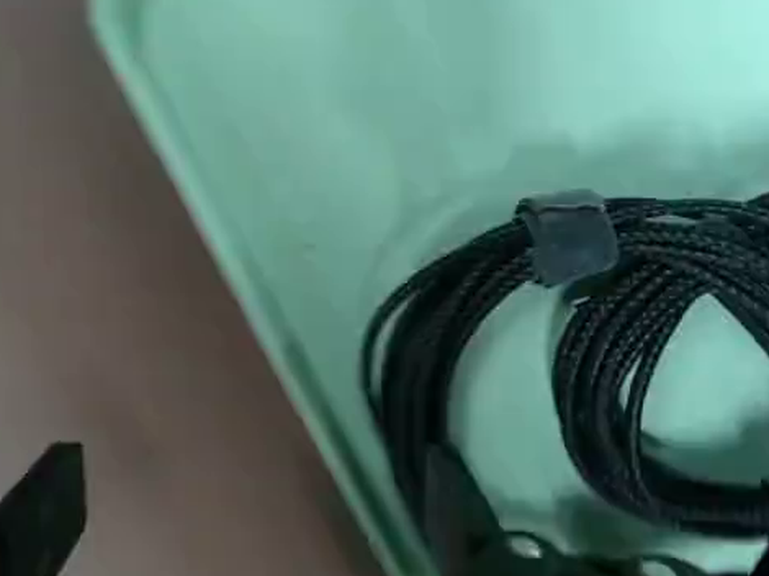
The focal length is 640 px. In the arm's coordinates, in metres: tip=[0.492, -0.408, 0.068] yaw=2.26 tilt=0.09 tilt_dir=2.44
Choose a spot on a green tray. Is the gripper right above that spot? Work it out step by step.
Green tray: pixel (367, 48)
Spot straight below the gripper: (255, 374)
Error right in the image: about 0.039 m
Error up in the image: about 0.112 m
Image right, in the arm's axes = (cos(yaw), sin(yaw)) = (cos(2.26), sin(2.26)) = (-0.636, 0.772)
Image up, in the arm's axes = (-sin(yaw), cos(yaw)) = (-0.772, -0.636)
Move = error right * image right + error up * image up = 0.039 * (-0.636, 0.772) + 0.112 * (-0.772, -0.636) = (-0.111, -0.041) m
Goal = tip + move = (0.492, -0.408) + (-0.111, -0.041) = (0.381, -0.449) m
Distance to move = sqrt((-0.111)^2 + (-0.041)^2) = 0.118 m
Lined up (within 0.02 m)? 0.118 >= 0.02, so no
